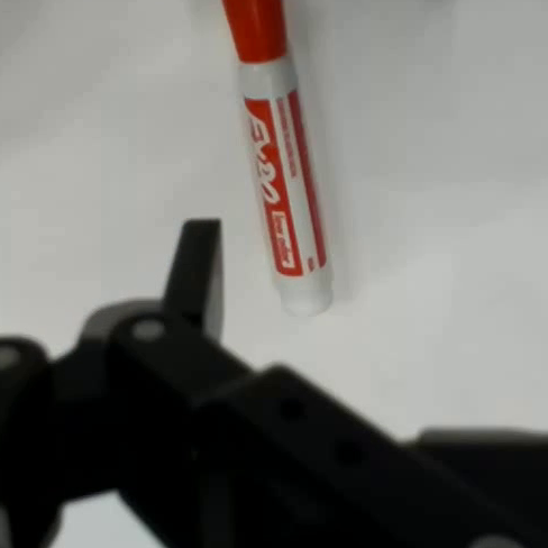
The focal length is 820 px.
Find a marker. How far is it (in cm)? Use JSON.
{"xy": [281, 167], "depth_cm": 26.4}
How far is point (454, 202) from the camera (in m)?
0.287
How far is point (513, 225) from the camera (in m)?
0.291
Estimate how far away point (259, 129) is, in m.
0.260
